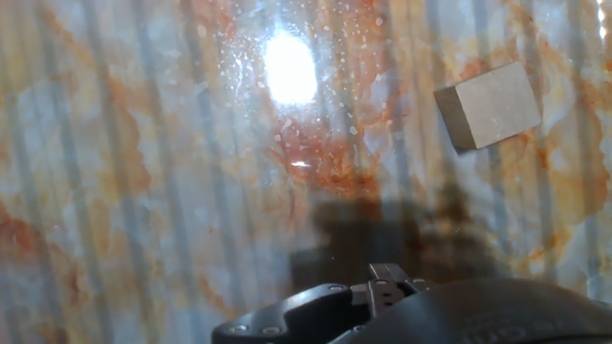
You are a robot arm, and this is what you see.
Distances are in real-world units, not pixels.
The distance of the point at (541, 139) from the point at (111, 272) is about 445 millimeters.
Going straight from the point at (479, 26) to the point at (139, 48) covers 323 millimeters.
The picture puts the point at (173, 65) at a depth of 411 millimeters.
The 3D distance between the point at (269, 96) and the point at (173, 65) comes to 94 millimeters.
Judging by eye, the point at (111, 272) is 431 millimeters from the camera.
